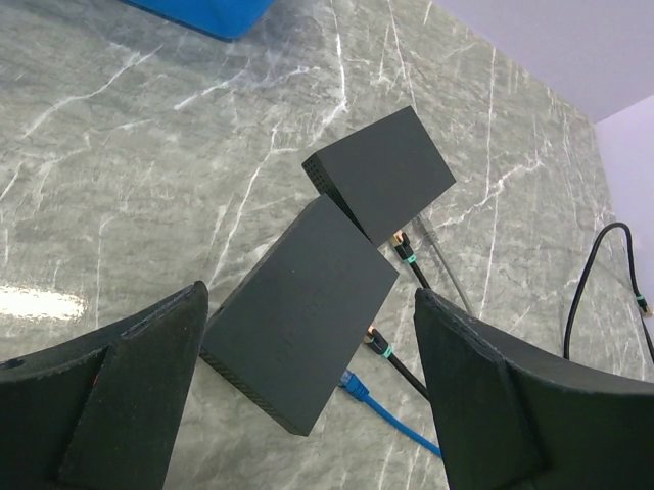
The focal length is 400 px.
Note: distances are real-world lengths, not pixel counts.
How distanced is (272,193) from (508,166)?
1.292ft

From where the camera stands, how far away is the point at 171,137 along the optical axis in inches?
11.84

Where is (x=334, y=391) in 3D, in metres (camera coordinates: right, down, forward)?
(0.007, 0.114, 0.317)

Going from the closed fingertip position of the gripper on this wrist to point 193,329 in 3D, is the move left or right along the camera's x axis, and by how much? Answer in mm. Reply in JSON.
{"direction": "left", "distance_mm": 39}

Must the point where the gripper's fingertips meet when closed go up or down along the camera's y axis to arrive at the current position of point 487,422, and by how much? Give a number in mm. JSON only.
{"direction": "down", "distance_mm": 19}

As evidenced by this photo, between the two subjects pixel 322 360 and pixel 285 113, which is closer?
pixel 322 360

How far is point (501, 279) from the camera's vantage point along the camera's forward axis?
48.4 cm

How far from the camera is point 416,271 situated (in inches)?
15.29

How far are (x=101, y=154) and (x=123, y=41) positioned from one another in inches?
3.89

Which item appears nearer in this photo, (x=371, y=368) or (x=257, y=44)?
(x=371, y=368)

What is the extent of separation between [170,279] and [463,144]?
1.348ft

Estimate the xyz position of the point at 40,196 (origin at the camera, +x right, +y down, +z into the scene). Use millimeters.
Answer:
(-175, -31, 243)

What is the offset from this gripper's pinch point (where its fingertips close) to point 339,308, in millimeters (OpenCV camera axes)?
(17, 30, 162)

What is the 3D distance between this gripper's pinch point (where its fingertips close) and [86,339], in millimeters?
76

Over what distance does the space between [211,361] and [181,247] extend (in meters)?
0.083

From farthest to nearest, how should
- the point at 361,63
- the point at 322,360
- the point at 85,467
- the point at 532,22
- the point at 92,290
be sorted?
the point at 532,22 → the point at 361,63 → the point at 322,360 → the point at 92,290 → the point at 85,467

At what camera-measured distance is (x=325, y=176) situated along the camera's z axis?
1.134ft

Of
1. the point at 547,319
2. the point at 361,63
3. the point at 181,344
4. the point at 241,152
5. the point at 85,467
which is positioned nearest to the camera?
the point at 85,467

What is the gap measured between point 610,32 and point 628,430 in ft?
2.670

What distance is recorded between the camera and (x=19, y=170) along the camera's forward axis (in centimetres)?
24.1

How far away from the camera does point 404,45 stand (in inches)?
20.06

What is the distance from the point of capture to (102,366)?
81mm

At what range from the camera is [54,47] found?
0.271m

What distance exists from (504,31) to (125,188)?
639 millimetres

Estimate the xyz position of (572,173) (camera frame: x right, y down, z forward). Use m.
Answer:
(0.432, -0.131, 0.693)

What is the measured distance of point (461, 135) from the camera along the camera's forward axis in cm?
52.5

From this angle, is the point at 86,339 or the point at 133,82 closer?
the point at 86,339
